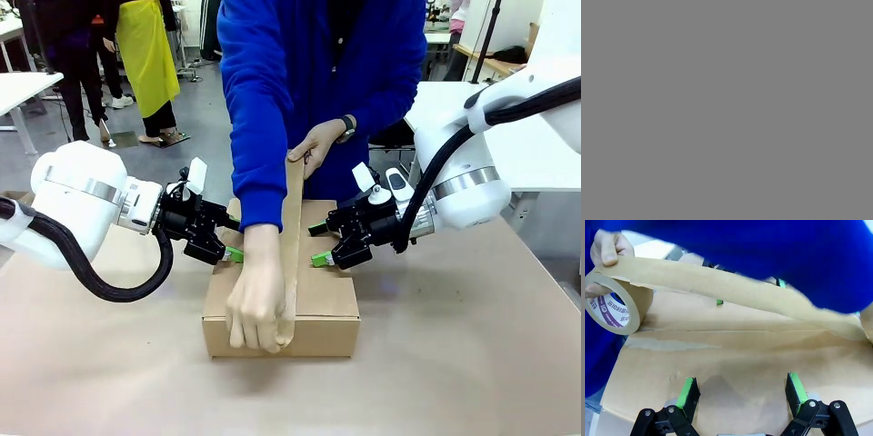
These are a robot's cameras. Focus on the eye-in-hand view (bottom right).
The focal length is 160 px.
Find the depth of pixel [847, 425].
Options: 68mm | 109mm

68mm

So how far away from us is pixel [814, 420] in this picture?
Options: 133mm | 86mm | 36mm | 55mm

86mm

Work out how far pixel [657, 422] is from the camera's viewpoint.
Options: 42mm | 181mm | 88mm

88mm

Estimate depth: pixel [848, 425].
Options: 39mm | 13mm | 68mm | 23mm

68mm

Estimate how far from the lens pixel [640, 424] is.
Options: 252mm | 143mm | 81mm | 443mm

81mm

What's the length of the vector from pixel [640, 424] to pixel [814, 420]?
Options: 113mm | 179mm | 71mm

113mm

